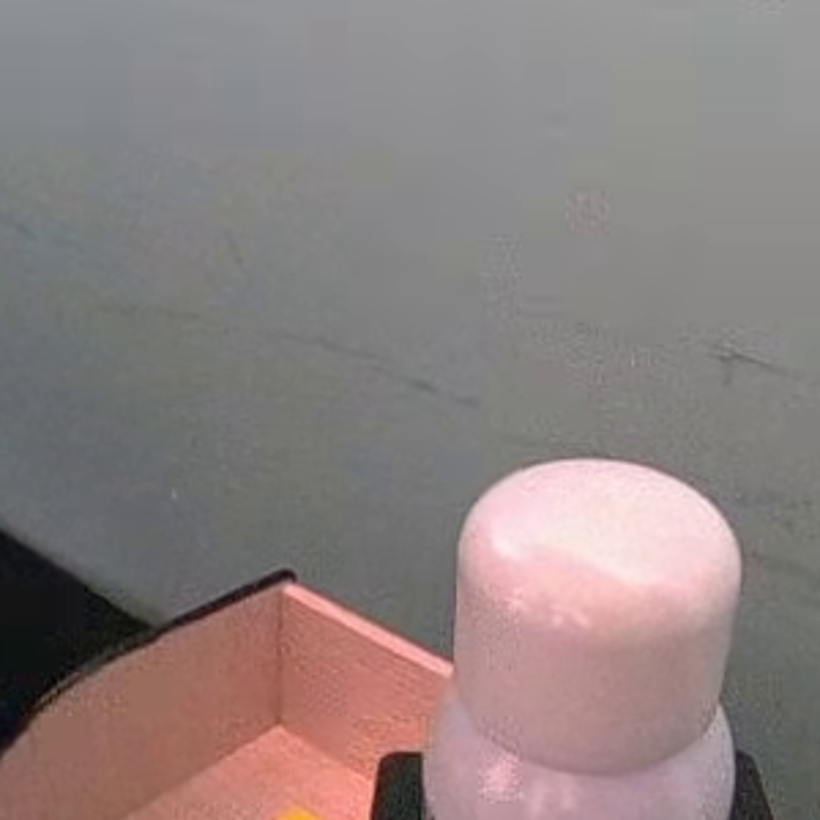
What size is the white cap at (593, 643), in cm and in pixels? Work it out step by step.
True span ≈ 3.6 cm
Edges: (584, 772), (606, 464)
Span in pixels = √((606 − 584)² + (772 − 464)²) = 309 px
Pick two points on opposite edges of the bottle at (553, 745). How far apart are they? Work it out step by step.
True span ≈ 3.8 cm
Edges: (430, 742), (731, 751)
Span in pixels = √((731 − 430)² + (751 − 742)²) = 301 px
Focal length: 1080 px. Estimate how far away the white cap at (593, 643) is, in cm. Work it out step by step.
Depth = focal length × true span / span in pixels = 1080 × 3.6 / 309 = 12.6 cm
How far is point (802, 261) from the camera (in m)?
0.297
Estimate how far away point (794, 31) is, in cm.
28.1
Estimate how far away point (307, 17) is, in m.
0.383
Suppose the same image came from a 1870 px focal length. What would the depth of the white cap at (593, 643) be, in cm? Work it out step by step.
Depth = focal length × true span / span in pixels = 1870 × 3.6 / 309 = 21.8 cm
